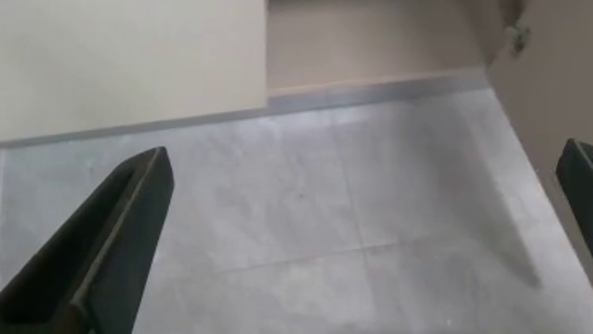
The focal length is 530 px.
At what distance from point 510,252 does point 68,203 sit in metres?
0.70

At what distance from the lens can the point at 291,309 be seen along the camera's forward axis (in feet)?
2.57

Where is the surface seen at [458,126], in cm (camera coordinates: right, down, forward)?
(30.0, -7.6, 95.7)

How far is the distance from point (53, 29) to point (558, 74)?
62.8 cm

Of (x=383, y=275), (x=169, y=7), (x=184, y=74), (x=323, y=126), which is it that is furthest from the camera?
(x=323, y=126)

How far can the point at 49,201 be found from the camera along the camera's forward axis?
822 millimetres

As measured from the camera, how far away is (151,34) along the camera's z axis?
0.63 meters

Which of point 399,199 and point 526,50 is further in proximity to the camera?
point 399,199

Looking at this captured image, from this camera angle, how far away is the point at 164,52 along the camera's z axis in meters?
0.67

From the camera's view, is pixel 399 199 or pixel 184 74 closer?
pixel 184 74

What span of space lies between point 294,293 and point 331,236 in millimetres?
109

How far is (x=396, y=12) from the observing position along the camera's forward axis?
2.867 ft

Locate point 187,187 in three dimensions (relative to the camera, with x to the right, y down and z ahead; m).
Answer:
(-0.173, 0.032, 0.855)

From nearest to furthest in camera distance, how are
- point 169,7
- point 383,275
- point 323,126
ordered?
1. point 169,7
2. point 383,275
3. point 323,126

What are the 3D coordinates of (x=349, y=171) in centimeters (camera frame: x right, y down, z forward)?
(9.2, 0.6, 89.7)

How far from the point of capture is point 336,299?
794 mm

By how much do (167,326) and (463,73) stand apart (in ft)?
1.98

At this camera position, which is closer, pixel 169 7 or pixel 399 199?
pixel 169 7

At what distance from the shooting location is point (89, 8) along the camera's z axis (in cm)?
57.6

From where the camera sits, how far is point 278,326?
30.38 inches

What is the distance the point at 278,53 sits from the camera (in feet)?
2.69

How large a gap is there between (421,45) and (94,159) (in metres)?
0.56

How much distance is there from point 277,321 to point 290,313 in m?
0.02
